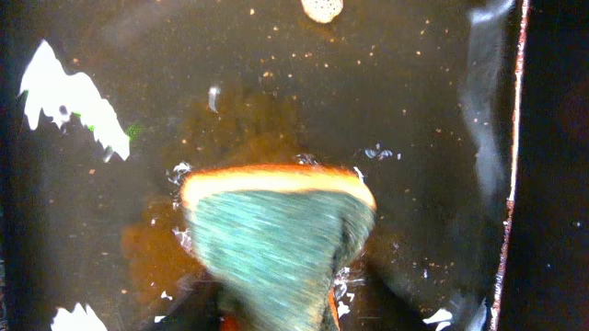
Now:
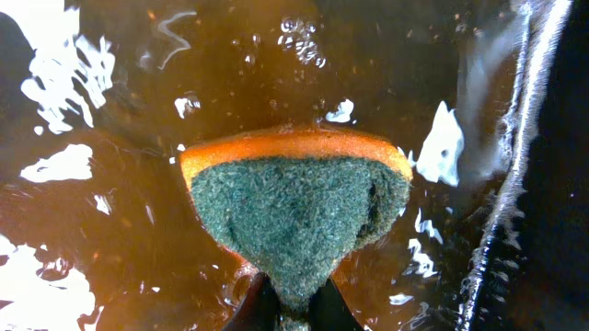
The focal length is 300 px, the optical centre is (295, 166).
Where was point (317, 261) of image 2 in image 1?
moved
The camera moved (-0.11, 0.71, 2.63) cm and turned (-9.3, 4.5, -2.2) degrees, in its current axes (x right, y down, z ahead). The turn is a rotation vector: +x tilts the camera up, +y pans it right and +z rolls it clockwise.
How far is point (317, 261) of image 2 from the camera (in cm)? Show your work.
In image 1: it moved, so can't triangulate
Depth ≈ 6.8 cm
